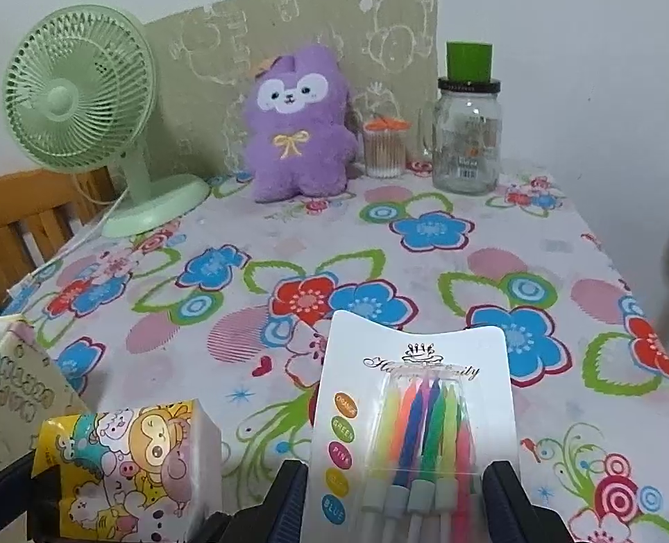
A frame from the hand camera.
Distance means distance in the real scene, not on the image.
Input: What's the spatial distance between the point at (284, 455) and the point at (455, 200)? Reply in plain English.
Output: Roughly 36.3 centimeters in a straight line.
Input: What's the spatial distance between the point at (490, 149) and the point at (393, 399)? Reply in plain English.
Output: Roughly 41.4 centimeters in a straight line.
Input: What's the spatial distance between the point at (667, 152) and the point at (329, 141)? Reply in plain English.
Output: Roughly 53.8 centimeters in a straight line.
Input: what is distance of the point at (455, 200) to the camera
Reply in plain English.
Output: It's about 48.4 centimeters away.
Input: Which would the camera see as farther away: the point at (667, 152) or the point at (436, 534)? Reply in plain English.
Output: That would be the point at (667, 152).
Input: Estimate depth: the point at (284, 455). Reply in plain English.
Output: I'd estimate 22.3 centimeters.
